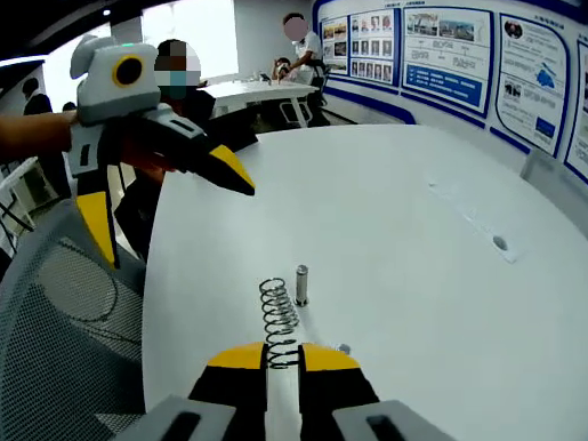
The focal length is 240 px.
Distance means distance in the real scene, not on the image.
The spot at [85, 239] and the spot at [232, 319] are 22.4 cm apart.
The spot at [194, 259] and the spot at [460, 70] are 254.5 cm apart.
The spot at [338, 130] and the spot at [292, 70] are 211.5 cm apart.
The estimated depth of the spot at [292, 70] from the camera is 237.7 cm.
The estimated depth of the spot at [338, 130] from the camera is 80.2 cm.
From where the picture was taken, the spot at [232, 319] is about 25.0 cm away.
The depth of the spot at [194, 259] is 32.4 cm.
The z-distance from the camera to the spot at [460, 70] is 151.0 cm.
